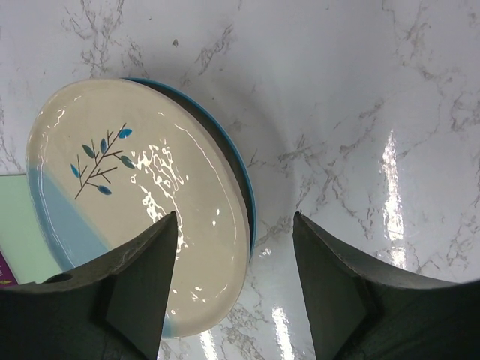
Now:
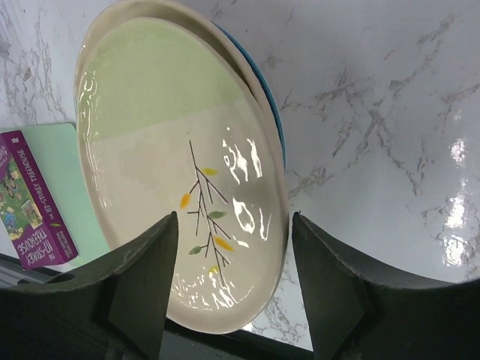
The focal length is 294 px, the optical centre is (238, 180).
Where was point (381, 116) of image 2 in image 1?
[335, 174]
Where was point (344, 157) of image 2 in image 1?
[306, 208]
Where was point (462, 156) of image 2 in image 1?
[400, 206]
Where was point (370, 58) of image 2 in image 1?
[323, 127]
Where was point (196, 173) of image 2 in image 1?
hidden
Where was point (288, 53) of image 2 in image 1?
[252, 119]
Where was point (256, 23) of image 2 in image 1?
[222, 93]
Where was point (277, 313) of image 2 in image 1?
[253, 352]
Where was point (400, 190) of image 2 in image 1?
[354, 235]
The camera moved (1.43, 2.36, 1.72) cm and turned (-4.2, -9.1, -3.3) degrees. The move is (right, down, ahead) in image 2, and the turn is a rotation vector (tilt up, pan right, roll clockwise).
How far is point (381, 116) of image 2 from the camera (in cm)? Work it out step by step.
Same point in image 1: (335, 174)
Lens distortion: small
With the camera's turn undone = (335, 174) rotated by (4.2, 9.1, 3.3) degrees = (391, 159)
Disparity in y = 159 - 116 = 43 px
Pixels from centre = 159 - 180 = -21 px
Depth = (focal length · move down - pixels from centre · move ahead) / disparity = (294 · 2.36 - (-21) · 1.72) / 43 = (693.84 - (-36.12)) / 43 = 729.96 / 43 = 17.0 cm
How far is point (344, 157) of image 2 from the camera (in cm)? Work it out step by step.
Same point in image 1: (306, 208)
Lens distortion: small
With the camera's turn undone = (306, 208) rotated by (4.2, 9.1, 3.3) degrees = (356, 193)
Disparity in y = 193 - 157 = 36 px
Pixels from centre = 193 - 180 = 13 px
Depth = (focal length · move down - pixels from centre · move ahead) / disparity = (294 · 2.36 - 13 · 1.72) / 36 = (693.84 - 22.36) / 36 = 671.48 / 36 = 18.7 cm
